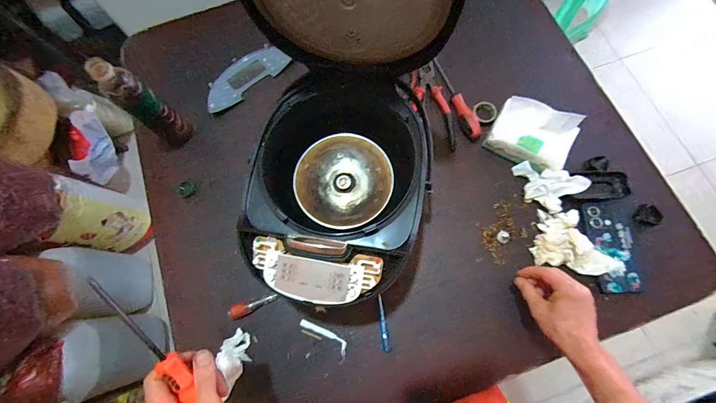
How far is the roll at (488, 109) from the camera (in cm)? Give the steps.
Edges: (473, 112), (497, 112)
Physical size parallel to the image plane ≈ 4.9 cm
Size in the image = 497 − 473 = 24 px
Focal length ≈ 320 px
Distance = focal length × physical size ÷ size in the image = 320 × 4.9 ÷ 24 = 65.3 cm
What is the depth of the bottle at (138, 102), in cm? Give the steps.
Edges: (87, 59), (187, 141)
Physical size parallel to the image plane ≈ 23.3 cm
Size in the image = √((187 − 87)² + (141 − 59)²) = 129 px
Distance = focal length × physical size ÷ size in the image = 320 × 23.3 ÷ 129 = 57.8 cm
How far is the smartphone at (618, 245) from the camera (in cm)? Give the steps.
Edges: (604, 201), (618, 294)
Physical size parallel to the image plane ≈ 16.7 cm
Size in the image = √((618 − 604)² + (294 − 201)²) = 94 px
Distance = focal length × physical size ÷ size in the image = 320 × 16.7 ÷ 94 = 56.9 cm
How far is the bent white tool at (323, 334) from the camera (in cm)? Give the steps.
Edges: (301, 319), (345, 354)
Physical size parallel to the image plane ≈ 9.8 cm
Size in the image = √((345 − 301)² + (354 − 319)²) = 56 px
Distance = focal length × physical size ÷ size in the image = 320 × 9.8 ÷ 56 = 56.0 cm
